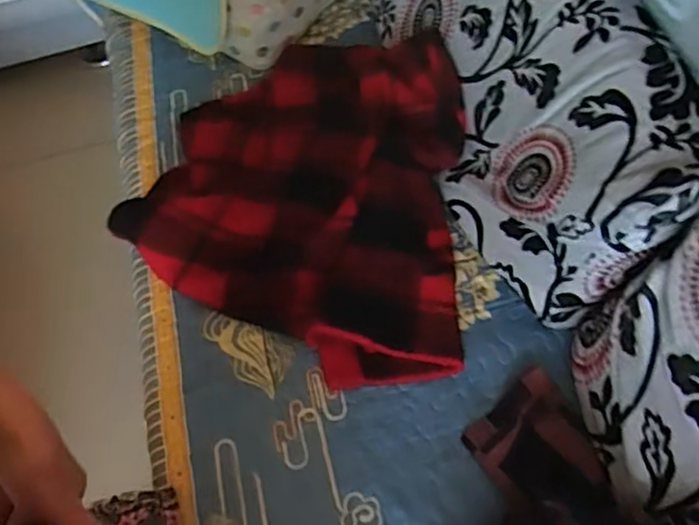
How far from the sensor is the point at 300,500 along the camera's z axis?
0.747 metres

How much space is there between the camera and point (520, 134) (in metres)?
0.823

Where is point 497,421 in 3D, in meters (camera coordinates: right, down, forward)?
(0.171, 0.184, 0.787)

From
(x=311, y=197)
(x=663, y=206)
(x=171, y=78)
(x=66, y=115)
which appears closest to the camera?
(x=663, y=206)

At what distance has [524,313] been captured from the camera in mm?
847

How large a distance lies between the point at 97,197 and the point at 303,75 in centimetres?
72.8

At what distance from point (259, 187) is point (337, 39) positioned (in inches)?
15.93

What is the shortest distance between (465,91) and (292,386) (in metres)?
0.466

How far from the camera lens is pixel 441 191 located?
0.916 metres

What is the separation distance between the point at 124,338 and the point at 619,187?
1314 millimetres

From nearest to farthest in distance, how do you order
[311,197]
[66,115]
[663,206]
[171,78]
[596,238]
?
[663,206]
[596,238]
[311,197]
[171,78]
[66,115]

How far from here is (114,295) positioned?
1623 millimetres

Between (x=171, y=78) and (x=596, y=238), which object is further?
(x=171, y=78)

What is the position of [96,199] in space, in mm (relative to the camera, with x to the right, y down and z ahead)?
(-600, -150, 1511)

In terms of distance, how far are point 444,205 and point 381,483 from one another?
0.377m

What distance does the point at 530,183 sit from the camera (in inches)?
30.92

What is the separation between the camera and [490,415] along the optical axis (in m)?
0.791

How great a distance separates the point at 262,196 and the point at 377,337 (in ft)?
0.753

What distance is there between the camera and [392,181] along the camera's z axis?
2.969 feet

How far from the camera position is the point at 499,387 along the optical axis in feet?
2.646

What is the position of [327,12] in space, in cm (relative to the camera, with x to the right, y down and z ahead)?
(-3.9, -43.7, 110.9)

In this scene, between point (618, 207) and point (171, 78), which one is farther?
point (171, 78)

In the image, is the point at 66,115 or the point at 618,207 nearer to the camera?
the point at 618,207
